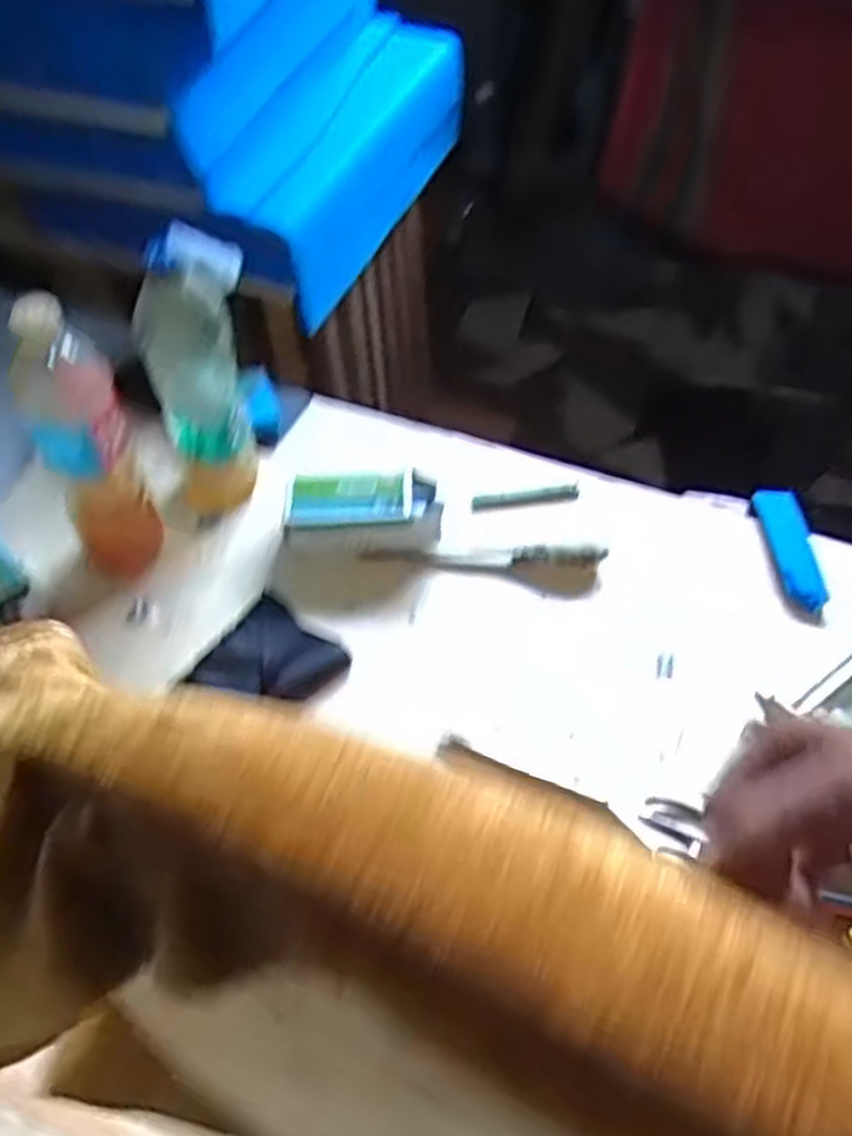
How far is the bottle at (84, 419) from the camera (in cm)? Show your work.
Opposite edges: (33, 292), (129, 582)
True size ≈ 25.8 cm
Size in pixels = sqrt((129 - 33)^2 + (582 - 292)^2) = 305 px
Focal length ≈ 960 px
Distance from the camera = focal length * true size / size in pixels = 960 * 25.8 / 305 = 81.2 cm
